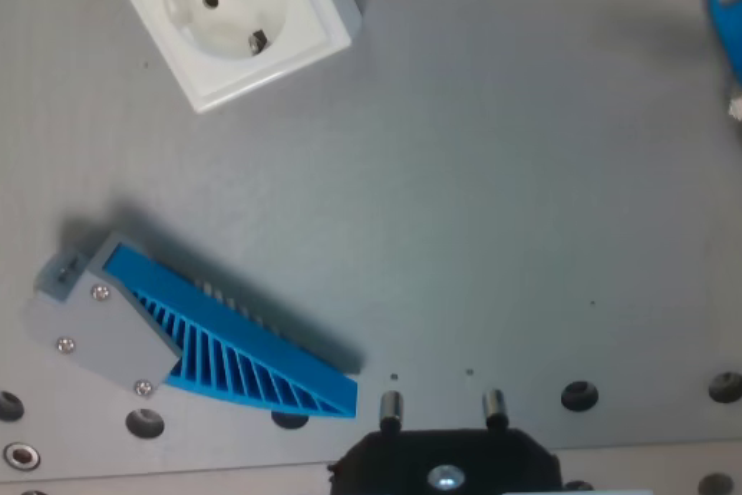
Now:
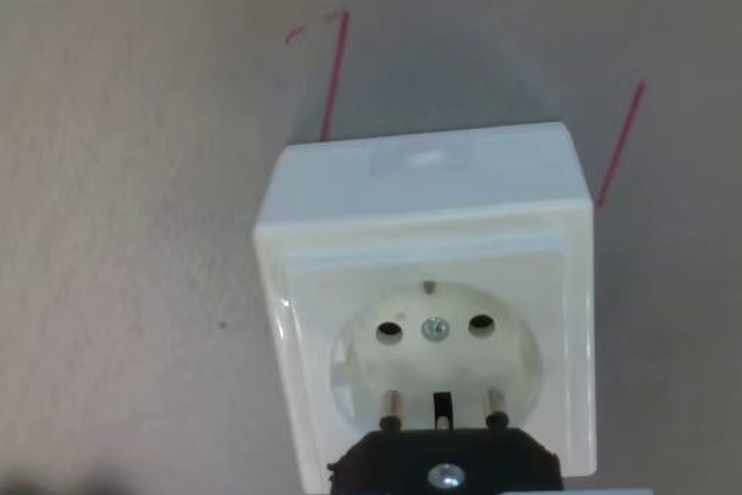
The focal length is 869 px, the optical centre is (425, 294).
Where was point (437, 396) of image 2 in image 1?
[255, 36]
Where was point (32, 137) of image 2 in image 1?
out of view
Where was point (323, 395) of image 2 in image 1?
[173, 35]
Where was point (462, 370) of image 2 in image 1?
[260, 14]
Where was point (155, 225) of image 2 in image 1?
[82, 9]
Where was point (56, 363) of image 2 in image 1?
[61, 125]
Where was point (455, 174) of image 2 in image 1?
out of view
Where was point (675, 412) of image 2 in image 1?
[444, 32]
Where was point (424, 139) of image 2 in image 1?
out of view
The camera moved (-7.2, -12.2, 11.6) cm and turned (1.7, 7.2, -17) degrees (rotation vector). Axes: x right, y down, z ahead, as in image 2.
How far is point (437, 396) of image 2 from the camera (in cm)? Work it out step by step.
In image 1: (255, 36)
Lens distortion: small
Corrected for the turn = (255, 36) rotated by (-1.7, -7.2, 17) degrees = (224, 2)
Disparity in y = 2 − 396 = -394 px
Pixels from centre = 2 − 294 = -292 px
Depth = (focal length × move down − pixels from centre × move ahead) ÷ disparity = (869 × (-12.2) − (-292) × 11.6) ÷ (-394) = (-10601.8 − (-3387.2)) ÷ (-394) = -7214.6 ÷ (-394) = 18.3 cm
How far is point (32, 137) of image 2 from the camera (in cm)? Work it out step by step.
In image 1: out of view, so can't triangulate
Depth by eye ≈ 19.7 cm
